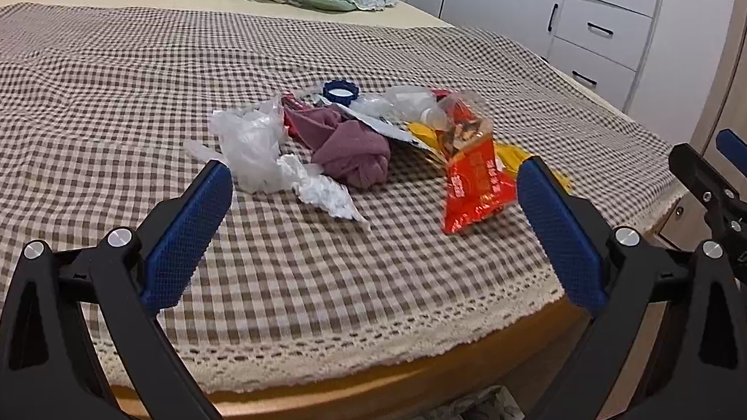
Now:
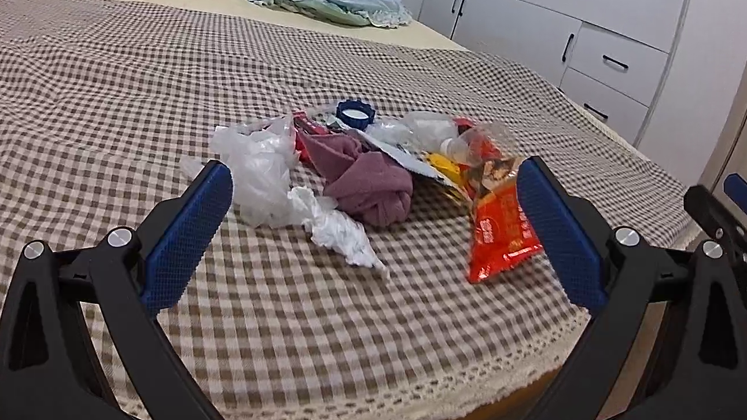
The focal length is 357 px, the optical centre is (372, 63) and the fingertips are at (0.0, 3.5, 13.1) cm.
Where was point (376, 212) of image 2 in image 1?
[357, 174]
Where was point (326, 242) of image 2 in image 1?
[312, 200]
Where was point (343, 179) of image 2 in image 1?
[326, 147]
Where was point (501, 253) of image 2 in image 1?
[473, 206]
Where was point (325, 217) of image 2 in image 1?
[310, 178]
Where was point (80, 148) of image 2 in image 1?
[95, 142]
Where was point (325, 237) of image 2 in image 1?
[310, 195]
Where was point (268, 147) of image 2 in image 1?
[259, 124]
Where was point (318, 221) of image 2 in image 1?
[304, 182]
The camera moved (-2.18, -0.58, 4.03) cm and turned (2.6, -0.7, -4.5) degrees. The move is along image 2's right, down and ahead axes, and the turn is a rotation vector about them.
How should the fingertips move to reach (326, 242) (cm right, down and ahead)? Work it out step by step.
Match in image 1: (312, 200)
Lens distortion: too large to triangulate
Depth by eye ≈ 21.6 cm
Right of the camera ≈ -3.0 cm
Down from the camera ≈ 12.0 cm
From the fingertips = (right, down, depth) - fingertips = (-3.0, 12.0, 21.6) - (0.0, 3.5, 13.1) = (-3.0, 8.5, 8.5) cm
Is that point where the fingertips would close? no
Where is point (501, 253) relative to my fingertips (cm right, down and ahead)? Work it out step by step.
Match in image 1: (473, 206)
Lens distortion: too large to triangulate
Depth by eye ≈ 24.4 cm
Right of the camera ≈ 10.4 cm
Down from the camera ≈ 15.3 cm
From the fingertips = (right, down, depth) - fingertips = (10.4, 15.3, 24.4) - (0.0, 3.5, 13.1) = (10.4, 11.8, 11.3) cm
Is that point where the fingertips would close? no
